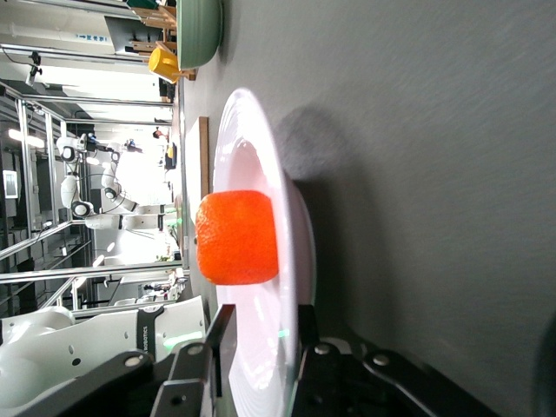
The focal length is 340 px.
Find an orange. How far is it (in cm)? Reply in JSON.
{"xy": [234, 221], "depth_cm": 17.9}
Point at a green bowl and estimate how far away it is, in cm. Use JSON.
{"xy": [200, 16], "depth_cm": 42.7}
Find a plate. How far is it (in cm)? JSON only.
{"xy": [246, 160], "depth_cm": 24.6}
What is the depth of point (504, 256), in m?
0.082
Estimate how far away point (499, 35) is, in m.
0.081
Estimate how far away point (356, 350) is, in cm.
14.8
